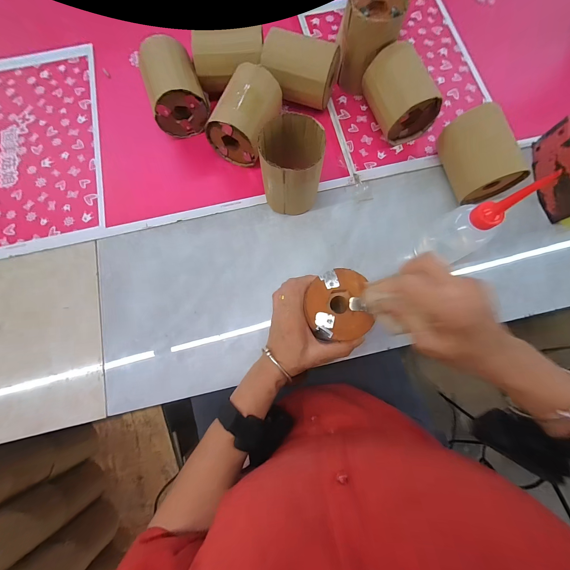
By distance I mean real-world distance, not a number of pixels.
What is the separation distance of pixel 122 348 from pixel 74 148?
1.213 feet

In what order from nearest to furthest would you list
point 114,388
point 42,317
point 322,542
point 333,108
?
point 322,542
point 114,388
point 42,317
point 333,108

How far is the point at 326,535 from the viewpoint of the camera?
16.6 centimetres

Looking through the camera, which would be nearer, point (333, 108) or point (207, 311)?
point (207, 311)

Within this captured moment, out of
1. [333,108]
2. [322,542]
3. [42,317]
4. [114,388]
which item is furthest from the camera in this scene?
[333,108]

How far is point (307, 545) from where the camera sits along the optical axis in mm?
161

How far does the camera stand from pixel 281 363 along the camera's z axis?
0.973 ft

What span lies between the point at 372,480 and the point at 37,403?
0.45 metres

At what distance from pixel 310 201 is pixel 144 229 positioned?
0.27 meters

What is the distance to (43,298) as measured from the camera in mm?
386

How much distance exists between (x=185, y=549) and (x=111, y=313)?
302 mm

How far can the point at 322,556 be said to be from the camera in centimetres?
15.6

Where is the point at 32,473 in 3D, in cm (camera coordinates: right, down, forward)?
(-44.2, 32.9, 43.0)

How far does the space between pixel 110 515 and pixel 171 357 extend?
18.87 inches

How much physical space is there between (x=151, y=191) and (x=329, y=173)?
0.32 m

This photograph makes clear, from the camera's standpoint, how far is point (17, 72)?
480 mm

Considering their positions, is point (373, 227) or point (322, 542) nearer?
point (322, 542)

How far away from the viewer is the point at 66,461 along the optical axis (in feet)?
1.63

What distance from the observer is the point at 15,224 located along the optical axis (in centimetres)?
40.8

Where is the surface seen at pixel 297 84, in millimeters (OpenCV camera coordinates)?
(19, -316, 389)

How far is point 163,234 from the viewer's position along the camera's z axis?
397 mm

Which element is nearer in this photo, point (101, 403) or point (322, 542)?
point (322, 542)

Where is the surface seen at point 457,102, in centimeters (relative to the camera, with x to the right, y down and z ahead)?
(31.4, -33.3, 44.9)
